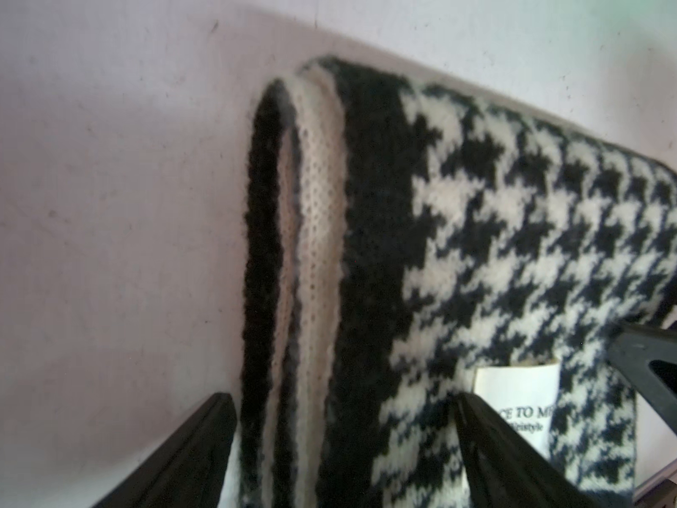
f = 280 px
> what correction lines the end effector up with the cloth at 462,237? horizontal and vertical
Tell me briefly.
Just 31 millimeters right and 57 millimeters up.
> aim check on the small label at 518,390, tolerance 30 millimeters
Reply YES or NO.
NO.
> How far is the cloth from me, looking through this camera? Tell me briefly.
Looks like 75 millimeters.
